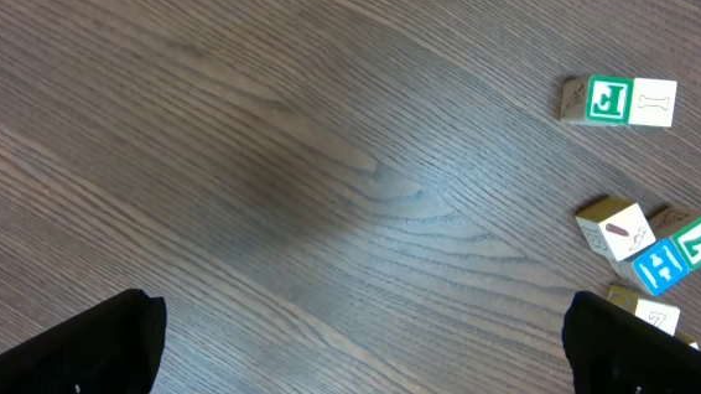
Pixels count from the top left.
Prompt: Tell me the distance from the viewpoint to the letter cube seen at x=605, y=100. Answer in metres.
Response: About 0.263 m.

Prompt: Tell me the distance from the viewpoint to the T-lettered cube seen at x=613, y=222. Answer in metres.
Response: About 0.270 m.

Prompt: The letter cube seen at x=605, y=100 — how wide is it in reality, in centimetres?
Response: About 3.0 cm.

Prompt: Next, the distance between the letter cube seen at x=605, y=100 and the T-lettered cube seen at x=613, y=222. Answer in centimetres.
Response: About 8.2 cm.

